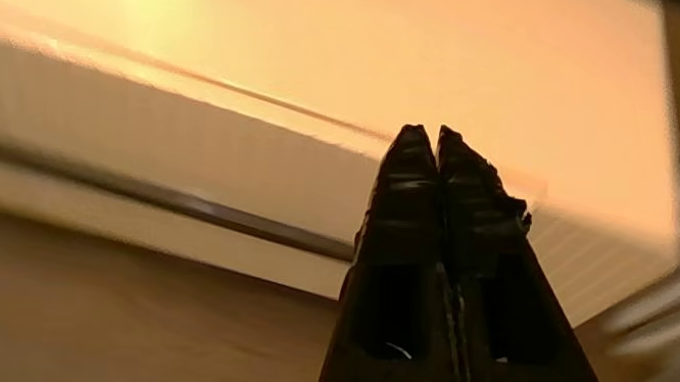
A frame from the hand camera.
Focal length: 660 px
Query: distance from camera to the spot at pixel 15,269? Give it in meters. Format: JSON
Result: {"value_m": 0.850}
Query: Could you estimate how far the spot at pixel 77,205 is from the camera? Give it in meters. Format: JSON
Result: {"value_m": 0.710}
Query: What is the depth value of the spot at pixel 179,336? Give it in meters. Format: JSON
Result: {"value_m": 0.845}
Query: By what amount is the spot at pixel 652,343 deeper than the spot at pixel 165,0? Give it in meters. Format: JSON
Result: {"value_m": 0.359}
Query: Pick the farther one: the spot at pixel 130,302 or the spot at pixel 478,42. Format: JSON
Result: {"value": "spot at pixel 130,302"}
